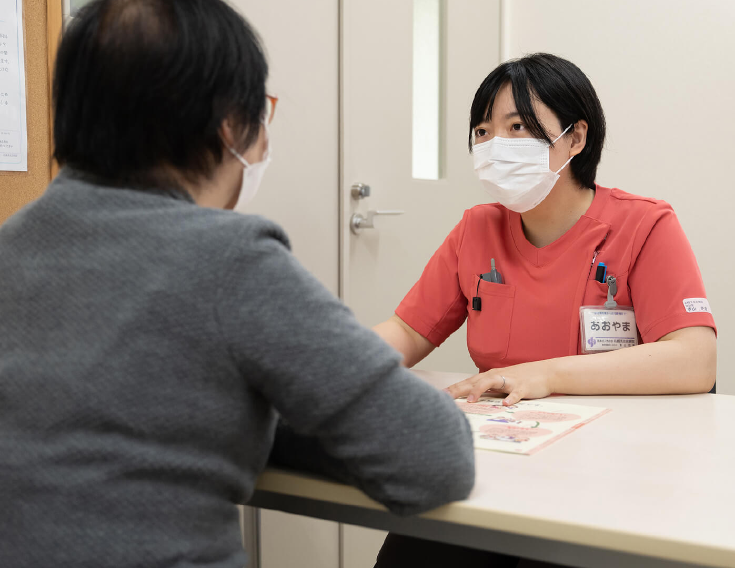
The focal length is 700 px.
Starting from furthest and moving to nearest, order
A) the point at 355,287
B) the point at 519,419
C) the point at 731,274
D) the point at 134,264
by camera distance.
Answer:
1. the point at 731,274
2. the point at 355,287
3. the point at 519,419
4. the point at 134,264

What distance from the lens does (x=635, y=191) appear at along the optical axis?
286 centimetres

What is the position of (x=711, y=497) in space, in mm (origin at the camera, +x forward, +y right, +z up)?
(733, 355, -220)

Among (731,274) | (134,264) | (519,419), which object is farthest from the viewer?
(731,274)

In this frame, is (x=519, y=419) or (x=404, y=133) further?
(x=404, y=133)

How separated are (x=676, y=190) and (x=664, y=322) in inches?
64.6

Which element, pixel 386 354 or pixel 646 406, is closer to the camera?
pixel 386 354

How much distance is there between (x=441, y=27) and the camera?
2.71m

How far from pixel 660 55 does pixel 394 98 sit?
44.7 inches

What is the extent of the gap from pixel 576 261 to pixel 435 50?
59.1 inches

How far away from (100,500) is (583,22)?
9.33 ft

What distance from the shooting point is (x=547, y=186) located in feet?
5.06

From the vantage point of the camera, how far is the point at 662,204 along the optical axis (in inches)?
57.0

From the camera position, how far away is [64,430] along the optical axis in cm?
60

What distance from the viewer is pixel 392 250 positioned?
8.00 feet

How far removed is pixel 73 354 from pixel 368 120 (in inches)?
71.2

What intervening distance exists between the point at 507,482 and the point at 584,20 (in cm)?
258

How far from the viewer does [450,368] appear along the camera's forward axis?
2.78 metres

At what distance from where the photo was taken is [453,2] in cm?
274

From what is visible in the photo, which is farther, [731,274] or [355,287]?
[731,274]

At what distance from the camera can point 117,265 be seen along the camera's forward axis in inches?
24.2

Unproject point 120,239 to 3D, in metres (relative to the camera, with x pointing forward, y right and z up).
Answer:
(0.62, -0.22, 0.04)

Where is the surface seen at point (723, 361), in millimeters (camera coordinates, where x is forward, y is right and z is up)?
(2687, 1348, -294)
